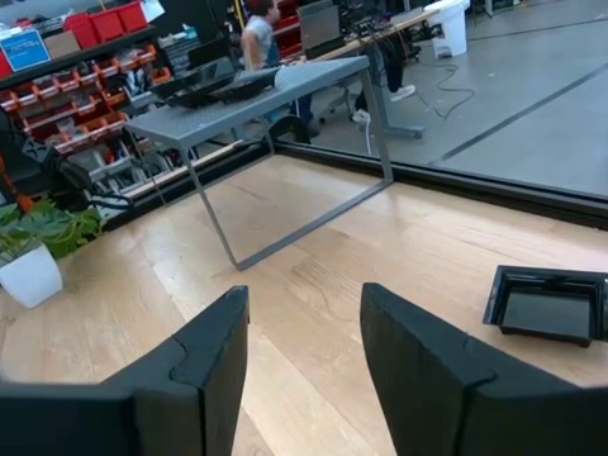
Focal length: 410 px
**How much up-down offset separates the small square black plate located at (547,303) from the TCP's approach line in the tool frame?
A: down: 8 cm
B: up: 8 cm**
A

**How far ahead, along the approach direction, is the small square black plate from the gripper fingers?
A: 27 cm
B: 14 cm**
B

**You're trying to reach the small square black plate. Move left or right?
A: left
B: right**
B

